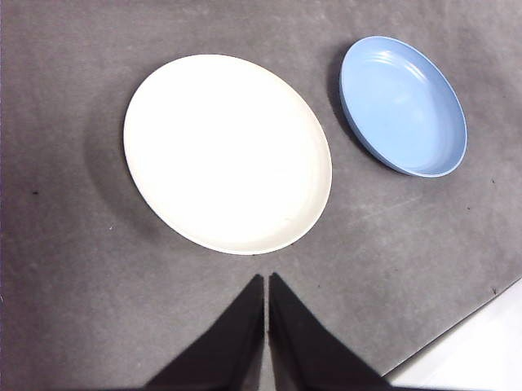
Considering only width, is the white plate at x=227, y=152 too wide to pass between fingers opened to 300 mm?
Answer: No
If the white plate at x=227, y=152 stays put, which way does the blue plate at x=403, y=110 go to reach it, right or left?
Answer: Left
